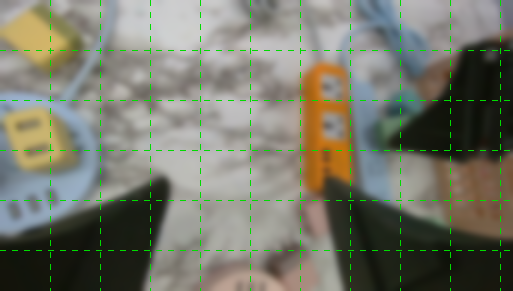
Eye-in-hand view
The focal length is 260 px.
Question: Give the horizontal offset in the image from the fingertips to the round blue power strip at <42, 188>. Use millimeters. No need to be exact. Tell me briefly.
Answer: Estimate: 163 mm left.

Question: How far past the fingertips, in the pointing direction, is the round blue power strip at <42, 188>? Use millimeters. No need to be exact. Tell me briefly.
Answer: Estimated 27 mm.

